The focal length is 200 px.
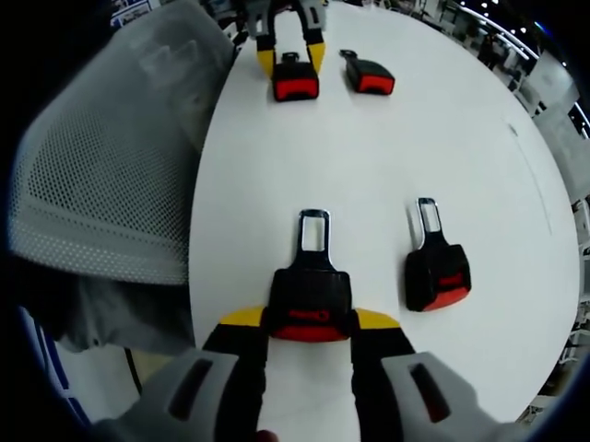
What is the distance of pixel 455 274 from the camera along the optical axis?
10.4 cm

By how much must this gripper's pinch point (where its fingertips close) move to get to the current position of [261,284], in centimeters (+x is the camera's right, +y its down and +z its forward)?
(-3.3, -1.9, 0.9)

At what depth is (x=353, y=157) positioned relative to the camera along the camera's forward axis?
16.4 centimetres

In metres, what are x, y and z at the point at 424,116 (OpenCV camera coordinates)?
(0.158, -0.140, 0.184)

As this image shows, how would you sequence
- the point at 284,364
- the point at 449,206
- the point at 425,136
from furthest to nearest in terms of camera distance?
the point at 425,136
the point at 449,206
the point at 284,364

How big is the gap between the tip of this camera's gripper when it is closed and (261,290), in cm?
3.7

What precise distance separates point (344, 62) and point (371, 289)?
12.65 inches

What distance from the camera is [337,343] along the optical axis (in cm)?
12.0

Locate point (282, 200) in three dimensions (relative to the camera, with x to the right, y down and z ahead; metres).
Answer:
(-0.015, -0.020, 0.153)

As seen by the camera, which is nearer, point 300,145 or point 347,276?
point 347,276

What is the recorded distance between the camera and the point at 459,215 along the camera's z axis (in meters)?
0.14

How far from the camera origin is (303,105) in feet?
0.61

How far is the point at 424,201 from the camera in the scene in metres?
0.14

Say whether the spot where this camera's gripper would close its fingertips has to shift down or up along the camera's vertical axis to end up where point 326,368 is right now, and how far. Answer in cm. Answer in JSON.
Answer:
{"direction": "down", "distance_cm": 4.4}

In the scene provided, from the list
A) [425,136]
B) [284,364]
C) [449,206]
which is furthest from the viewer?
[425,136]

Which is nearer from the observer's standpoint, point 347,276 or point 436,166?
point 347,276

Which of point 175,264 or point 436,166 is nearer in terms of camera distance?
point 175,264

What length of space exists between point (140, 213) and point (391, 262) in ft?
0.67

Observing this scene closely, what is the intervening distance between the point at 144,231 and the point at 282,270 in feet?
0.38

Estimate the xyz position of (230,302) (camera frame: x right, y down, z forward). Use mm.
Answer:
(-53, 57, 131)

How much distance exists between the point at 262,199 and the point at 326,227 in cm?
5.7

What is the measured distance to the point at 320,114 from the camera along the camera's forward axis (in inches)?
7.13

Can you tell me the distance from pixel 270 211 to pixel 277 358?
0.372ft

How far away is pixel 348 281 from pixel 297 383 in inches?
3.53

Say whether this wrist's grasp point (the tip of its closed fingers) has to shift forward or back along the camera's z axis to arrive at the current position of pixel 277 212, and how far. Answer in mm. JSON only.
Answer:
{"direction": "forward", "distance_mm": 25}

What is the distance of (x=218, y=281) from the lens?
0.444 feet

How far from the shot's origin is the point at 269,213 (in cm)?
15.0
